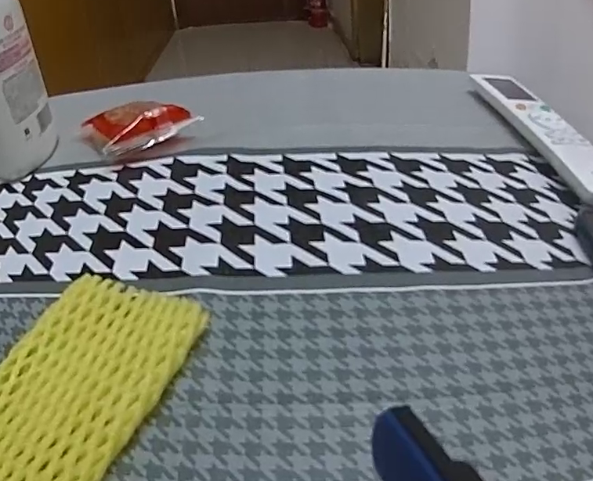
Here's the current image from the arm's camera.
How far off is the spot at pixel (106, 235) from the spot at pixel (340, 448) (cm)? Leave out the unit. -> 17
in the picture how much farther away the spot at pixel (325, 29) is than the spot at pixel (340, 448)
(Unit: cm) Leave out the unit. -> 317
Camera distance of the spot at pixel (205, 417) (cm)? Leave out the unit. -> 17
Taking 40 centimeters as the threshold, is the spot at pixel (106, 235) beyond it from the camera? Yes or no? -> no
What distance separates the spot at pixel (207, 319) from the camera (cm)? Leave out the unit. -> 19
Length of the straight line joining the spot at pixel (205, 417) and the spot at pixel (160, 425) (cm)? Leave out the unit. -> 2
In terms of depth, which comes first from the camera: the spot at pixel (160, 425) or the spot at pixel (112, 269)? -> spot at pixel (160, 425)
